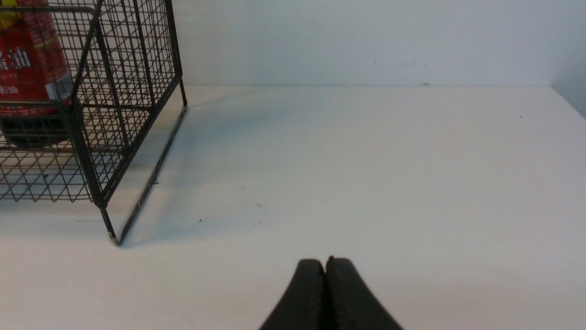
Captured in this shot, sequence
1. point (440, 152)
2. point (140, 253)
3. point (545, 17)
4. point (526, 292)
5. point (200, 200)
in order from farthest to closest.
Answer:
point (545, 17)
point (440, 152)
point (200, 200)
point (140, 253)
point (526, 292)

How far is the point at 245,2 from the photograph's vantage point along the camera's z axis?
520 millimetres

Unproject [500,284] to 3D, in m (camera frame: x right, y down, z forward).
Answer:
(0.139, 0.080, 0.299)

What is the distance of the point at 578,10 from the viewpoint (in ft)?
1.644

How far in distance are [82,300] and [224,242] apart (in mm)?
99

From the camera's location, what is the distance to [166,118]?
1.651 ft

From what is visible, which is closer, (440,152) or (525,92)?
(440,152)

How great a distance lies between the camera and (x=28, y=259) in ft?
1.092

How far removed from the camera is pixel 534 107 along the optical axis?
0.507 m

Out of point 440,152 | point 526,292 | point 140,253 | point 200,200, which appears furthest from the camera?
point 440,152

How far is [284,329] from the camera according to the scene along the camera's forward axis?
0.265ft

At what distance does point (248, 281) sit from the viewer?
0.308 meters

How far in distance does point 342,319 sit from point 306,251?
0.249 metres

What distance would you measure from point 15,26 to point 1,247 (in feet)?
0.524

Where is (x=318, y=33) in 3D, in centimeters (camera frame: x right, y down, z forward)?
(3.0, -15.3, 53.5)

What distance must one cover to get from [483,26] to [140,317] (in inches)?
18.28

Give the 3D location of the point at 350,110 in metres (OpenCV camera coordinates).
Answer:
(0.065, -0.062, 0.515)

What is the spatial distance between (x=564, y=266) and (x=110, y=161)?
0.368 metres

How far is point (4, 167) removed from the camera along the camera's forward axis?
0.422 metres

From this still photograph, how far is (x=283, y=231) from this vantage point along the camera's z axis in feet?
1.147

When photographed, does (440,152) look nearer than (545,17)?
Yes

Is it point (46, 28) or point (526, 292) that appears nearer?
point (526, 292)

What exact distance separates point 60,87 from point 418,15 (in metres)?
0.372
